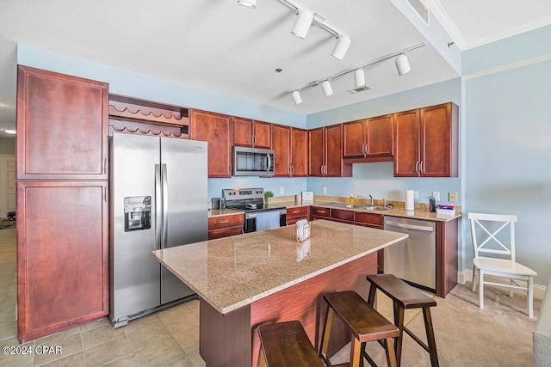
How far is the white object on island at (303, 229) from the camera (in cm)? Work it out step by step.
Edge pixels: (302, 219), (302, 241)
Real span: about 16.7 cm
Span in the image = 241 - 219 = 22 px
Focal length: about 250 px
Depth = focal length * real span / span in the image = 250 * 16.7 / 22 = 189.8 cm
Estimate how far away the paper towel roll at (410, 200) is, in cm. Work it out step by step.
Edge pixels: (409, 189), (409, 211)
Real span: about 30.8 cm
Span in the image = 211 - 189 = 22 px
Depth = focal length * real span / span in the image = 250 * 30.8 / 22 = 350.0 cm
